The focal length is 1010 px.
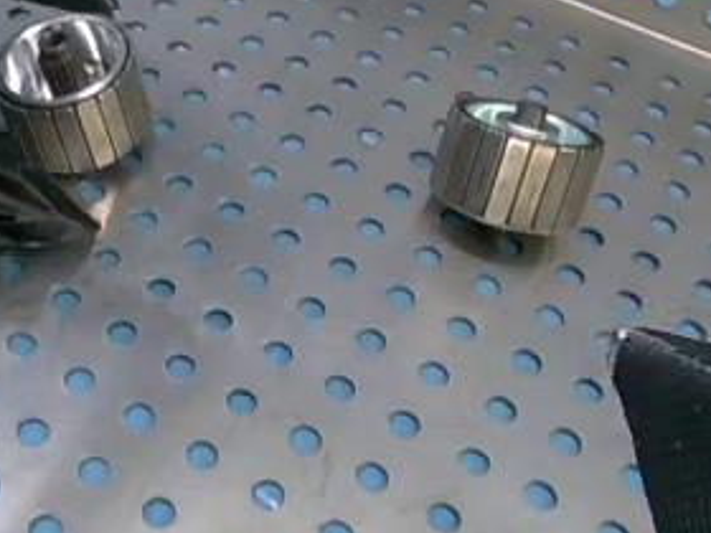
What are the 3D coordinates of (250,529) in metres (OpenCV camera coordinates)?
(-0.019, 0.048, 0.182)

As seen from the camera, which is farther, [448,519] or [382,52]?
[382,52]

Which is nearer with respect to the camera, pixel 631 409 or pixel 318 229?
pixel 631 409

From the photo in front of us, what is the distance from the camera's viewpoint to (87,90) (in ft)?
0.709

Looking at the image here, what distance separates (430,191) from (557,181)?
1.19 inches

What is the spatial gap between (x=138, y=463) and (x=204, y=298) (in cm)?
4.2

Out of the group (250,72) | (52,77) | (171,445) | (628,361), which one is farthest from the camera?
(250,72)

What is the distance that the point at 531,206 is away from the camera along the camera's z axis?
23.6 cm

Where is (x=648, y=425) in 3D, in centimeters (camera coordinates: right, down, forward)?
(2.7, 1.5, 10.1)

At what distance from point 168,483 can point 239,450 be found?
0.051 feet

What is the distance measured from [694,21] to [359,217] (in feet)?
0.435

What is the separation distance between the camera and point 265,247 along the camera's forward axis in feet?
0.743

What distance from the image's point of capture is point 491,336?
223 millimetres

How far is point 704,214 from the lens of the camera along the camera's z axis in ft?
0.858

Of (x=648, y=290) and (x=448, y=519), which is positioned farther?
(x=648, y=290)

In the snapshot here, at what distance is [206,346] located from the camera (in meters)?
0.206

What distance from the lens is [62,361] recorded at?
0.196 metres

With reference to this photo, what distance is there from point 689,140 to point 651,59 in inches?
1.38

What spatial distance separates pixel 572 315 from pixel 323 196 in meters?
0.062

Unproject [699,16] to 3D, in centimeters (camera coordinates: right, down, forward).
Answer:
(9.7, -7.2, 30.8)

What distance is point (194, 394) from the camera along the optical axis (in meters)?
0.198

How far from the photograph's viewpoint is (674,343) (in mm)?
98

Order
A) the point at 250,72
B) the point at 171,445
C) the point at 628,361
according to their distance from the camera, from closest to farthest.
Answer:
the point at 628,361 → the point at 171,445 → the point at 250,72
